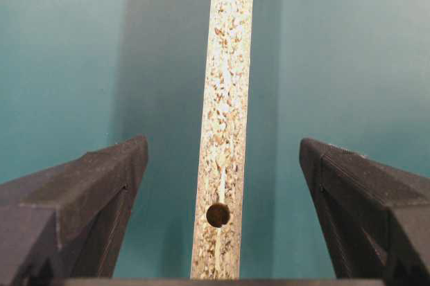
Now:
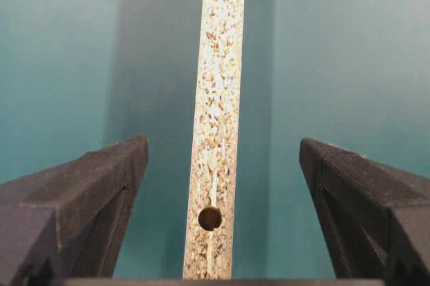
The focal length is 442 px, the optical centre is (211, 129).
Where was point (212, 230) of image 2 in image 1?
[220, 226]
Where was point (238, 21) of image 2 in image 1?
[247, 17]
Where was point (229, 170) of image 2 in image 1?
[237, 166]
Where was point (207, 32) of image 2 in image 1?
[216, 28]
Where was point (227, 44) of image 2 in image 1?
[236, 40]
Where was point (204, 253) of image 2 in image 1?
[212, 249]
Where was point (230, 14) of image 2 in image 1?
[239, 10]
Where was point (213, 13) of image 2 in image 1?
[221, 9]
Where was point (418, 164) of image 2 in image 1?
[424, 164]
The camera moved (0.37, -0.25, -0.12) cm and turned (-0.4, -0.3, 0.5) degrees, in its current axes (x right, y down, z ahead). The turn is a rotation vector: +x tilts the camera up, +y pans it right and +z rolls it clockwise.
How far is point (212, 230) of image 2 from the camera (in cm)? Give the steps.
In image 1: (220, 226)
Lens distortion: small
Corrected for the turn = (220, 226) rotated by (0.4, 0.3, -0.5) degrees = (223, 223)
Disparity in x = 223 - 212 = 11 px
Pixels from centre = 223 - 211 = 12 px
Depth = (focal length · move right - pixels from centre · move ahead) / disparity = (442 · 0.37 - 12 · (-0.12)) / 11 = (163.54 - (-1.44)) / 11 = 164.98 / 11 = 15.0 cm
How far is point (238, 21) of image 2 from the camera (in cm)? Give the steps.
In image 1: (247, 17)
Lens distortion: small
Corrected for the turn = (247, 17) rotated by (0.4, 0.3, -0.5) degrees = (248, 13)
Disparity in x = 248 - 238 = 10 px
Pixels from centre = 248 - 211 = 37 px
Depth = (focal length · move right - pixels from centre · move ahead) / disparity = (442 · 0.37 - 37 · (-0.12)) / 10 = (163.54 - (-4.44)) / 10 = 167.98 / 10 = 16.8 cm
